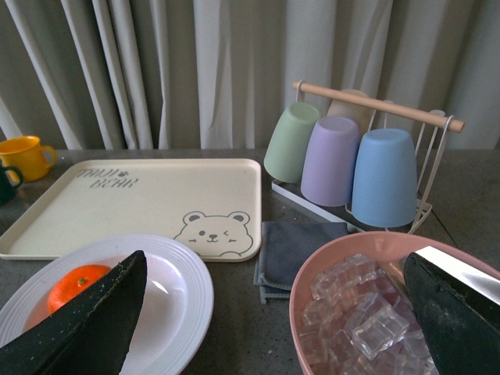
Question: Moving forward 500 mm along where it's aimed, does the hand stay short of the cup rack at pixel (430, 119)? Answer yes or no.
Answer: no

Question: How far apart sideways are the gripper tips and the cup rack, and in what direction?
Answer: right by 207 mm

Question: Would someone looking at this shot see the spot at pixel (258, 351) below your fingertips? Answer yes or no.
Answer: yes

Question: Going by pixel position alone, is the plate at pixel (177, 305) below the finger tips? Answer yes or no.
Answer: yes

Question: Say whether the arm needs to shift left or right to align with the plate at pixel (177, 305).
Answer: left

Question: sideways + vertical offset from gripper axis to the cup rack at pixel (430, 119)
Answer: right by 207 mm, down by 41 mm

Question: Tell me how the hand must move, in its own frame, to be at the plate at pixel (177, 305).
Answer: left by 87 mm, down by 206 mm, forward by 153 mm

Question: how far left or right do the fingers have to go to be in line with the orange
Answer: left by 181 mm

